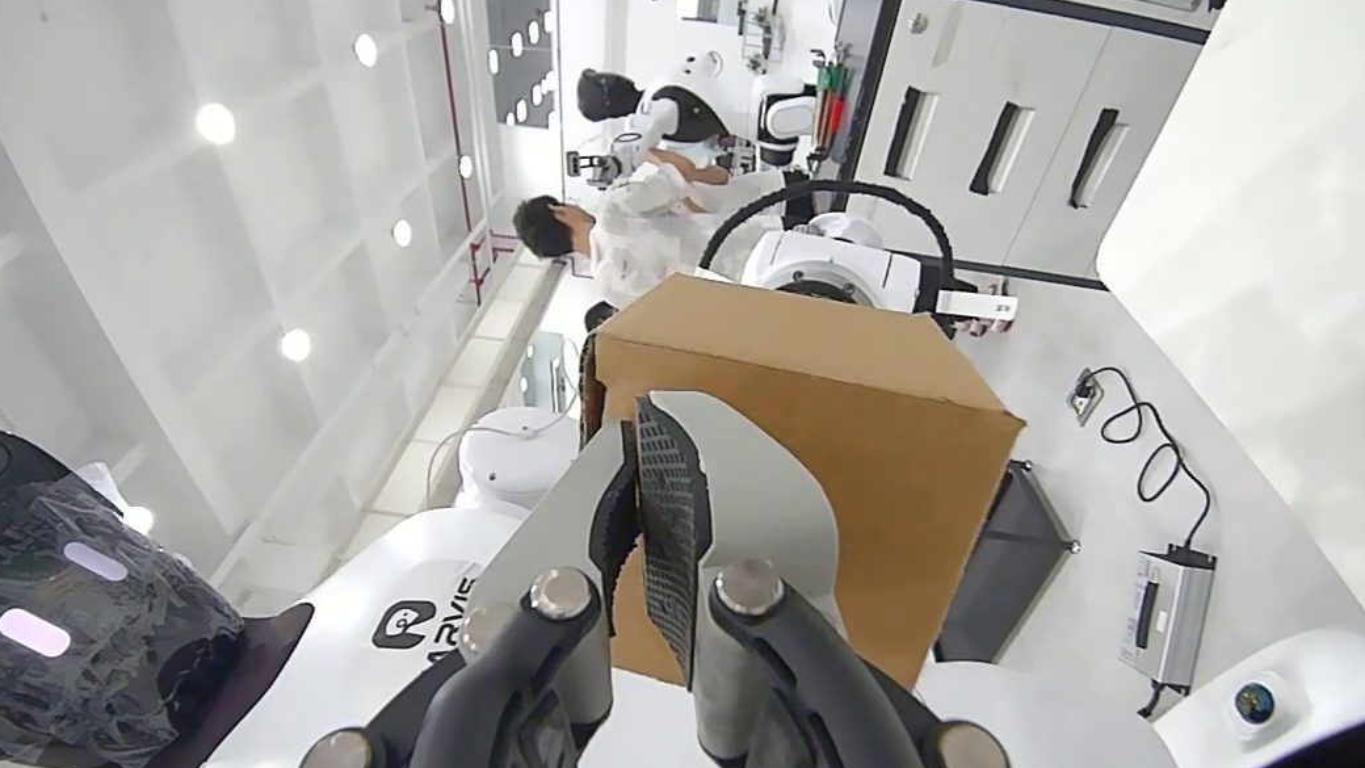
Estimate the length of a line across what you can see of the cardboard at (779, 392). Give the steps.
Physical size ≈ 9.7 cm
Endpoints: (653, 290), (971, 547)
Apparent size = sqrt((971 - 653)^2 + (547 - 290)^2) = 409 px
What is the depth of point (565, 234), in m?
2.03
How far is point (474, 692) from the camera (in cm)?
7.3
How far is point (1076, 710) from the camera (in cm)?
44.0
